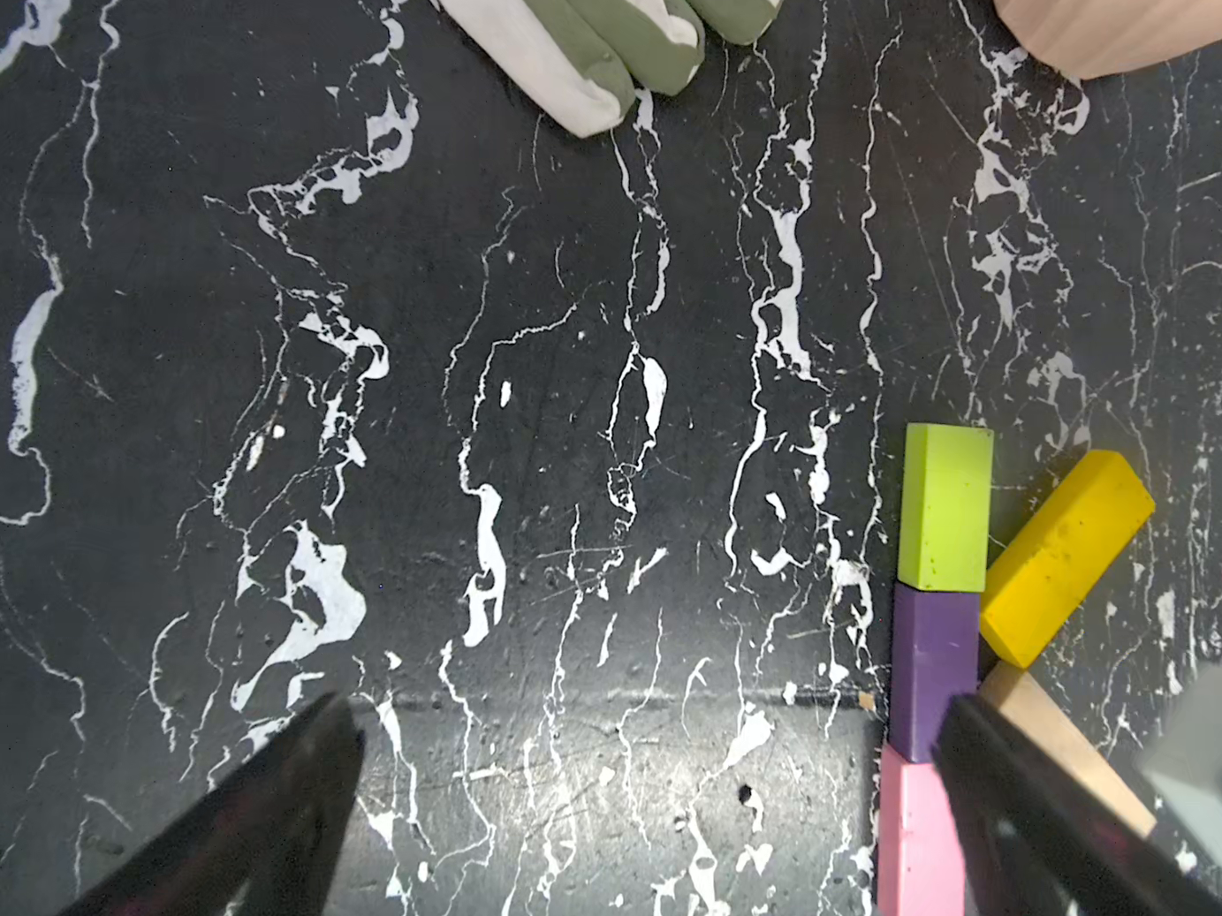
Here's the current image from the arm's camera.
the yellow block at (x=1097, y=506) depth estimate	24.7 cm
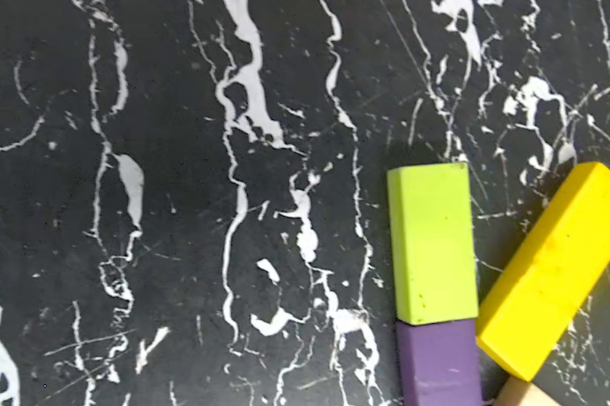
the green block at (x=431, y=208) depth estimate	19.9 cm
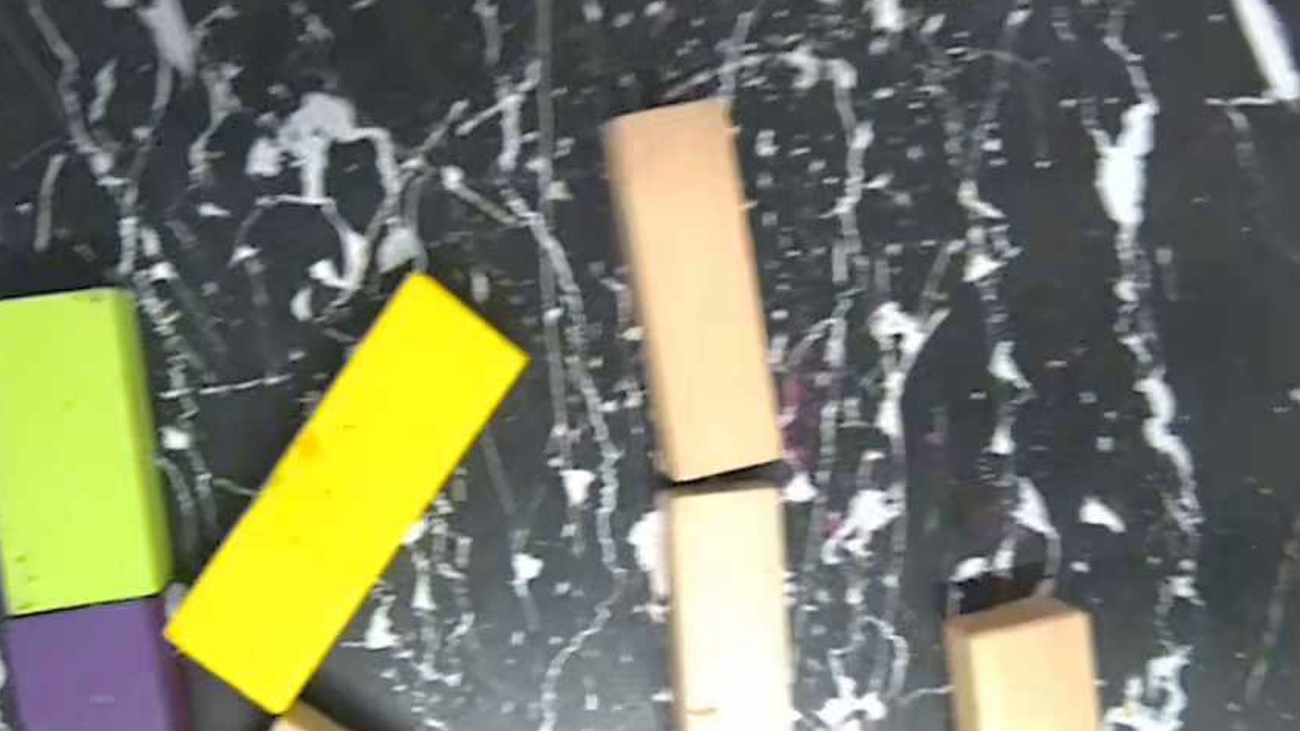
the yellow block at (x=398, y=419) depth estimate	22.1 cm
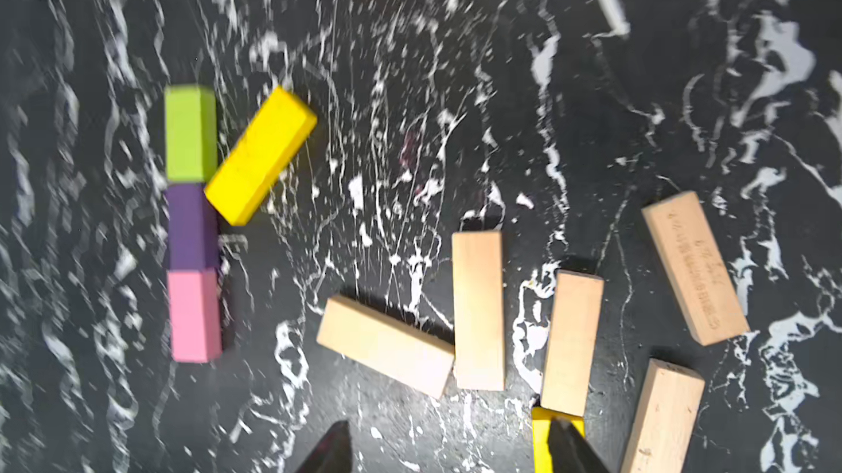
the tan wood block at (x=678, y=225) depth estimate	20.8 cm
